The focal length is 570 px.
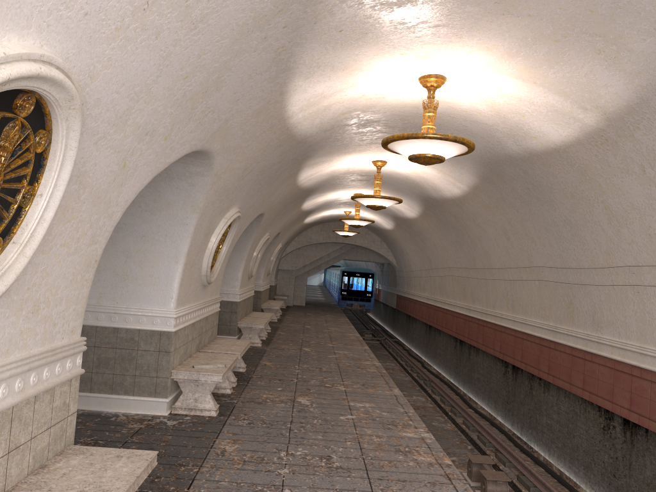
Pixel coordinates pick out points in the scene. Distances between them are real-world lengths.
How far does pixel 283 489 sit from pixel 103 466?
5.50 feet

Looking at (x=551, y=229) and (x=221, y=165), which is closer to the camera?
(x=221, y=165)

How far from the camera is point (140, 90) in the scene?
10.9ft

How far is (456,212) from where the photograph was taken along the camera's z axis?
40.8 ft

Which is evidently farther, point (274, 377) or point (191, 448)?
point (274, 377)

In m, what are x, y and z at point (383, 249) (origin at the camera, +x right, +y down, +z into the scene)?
(2.48, 0.16, 25.41)

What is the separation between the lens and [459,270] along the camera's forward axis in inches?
586

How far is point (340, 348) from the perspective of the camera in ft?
44.0

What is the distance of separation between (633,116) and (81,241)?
485 cm

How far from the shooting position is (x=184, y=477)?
4.78 metres

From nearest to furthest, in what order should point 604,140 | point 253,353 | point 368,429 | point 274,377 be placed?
1. point 604,140
2. point 368,429
3. point 274,377
4. point 253,353

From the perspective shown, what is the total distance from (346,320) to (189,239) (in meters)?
15.0

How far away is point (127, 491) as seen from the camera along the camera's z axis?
10.8ft

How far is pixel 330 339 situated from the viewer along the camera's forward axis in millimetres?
15133

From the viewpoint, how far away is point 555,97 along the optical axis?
19.1ft

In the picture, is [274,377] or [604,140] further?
[274,377]

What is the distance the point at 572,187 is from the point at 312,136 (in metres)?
3.48

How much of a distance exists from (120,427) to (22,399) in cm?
311

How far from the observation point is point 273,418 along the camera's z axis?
6.87m

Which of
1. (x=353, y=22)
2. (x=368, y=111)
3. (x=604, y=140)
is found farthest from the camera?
(x=368, y=111)

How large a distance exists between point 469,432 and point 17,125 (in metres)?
10.1

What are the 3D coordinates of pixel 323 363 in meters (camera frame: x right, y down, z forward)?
(-0.09, 2.30, 11.13)

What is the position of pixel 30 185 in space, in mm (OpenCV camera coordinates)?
(-1512, -308, 2887)
